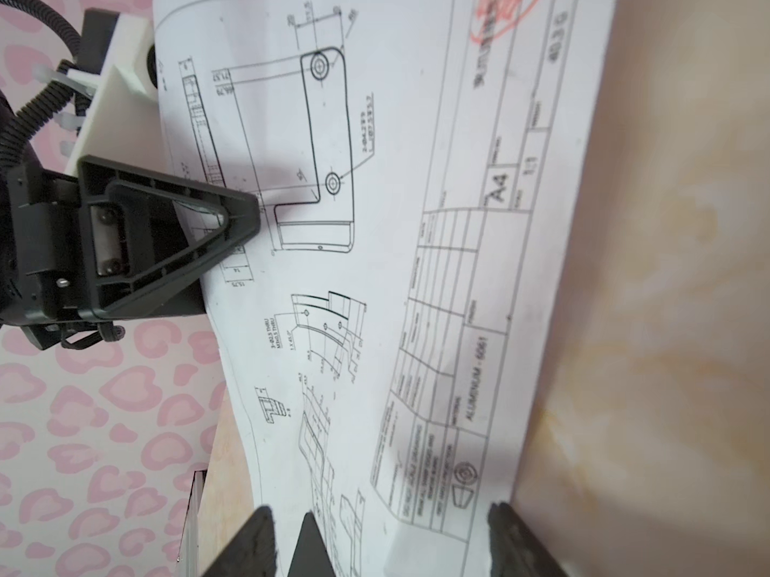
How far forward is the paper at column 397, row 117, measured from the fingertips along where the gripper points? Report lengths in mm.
I'd say 74 millimeters.
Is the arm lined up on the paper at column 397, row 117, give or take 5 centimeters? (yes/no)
no
